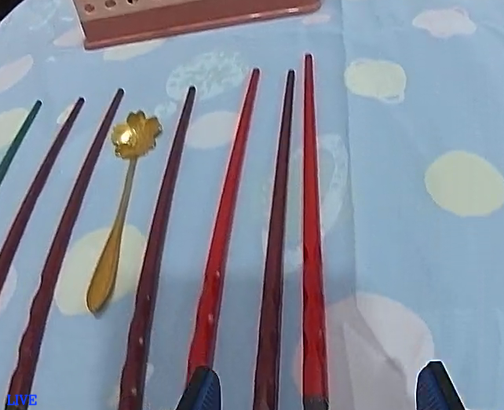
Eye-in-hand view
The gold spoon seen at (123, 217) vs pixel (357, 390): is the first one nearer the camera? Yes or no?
no

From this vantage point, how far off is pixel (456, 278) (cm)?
15.8 cm

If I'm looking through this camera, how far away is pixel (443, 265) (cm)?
16.2 cm

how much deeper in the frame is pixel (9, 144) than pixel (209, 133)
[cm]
4.7 cm

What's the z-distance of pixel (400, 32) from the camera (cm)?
28.3 cm

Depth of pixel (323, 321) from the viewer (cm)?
15.9 cm

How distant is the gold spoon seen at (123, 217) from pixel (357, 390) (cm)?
13.1 cm

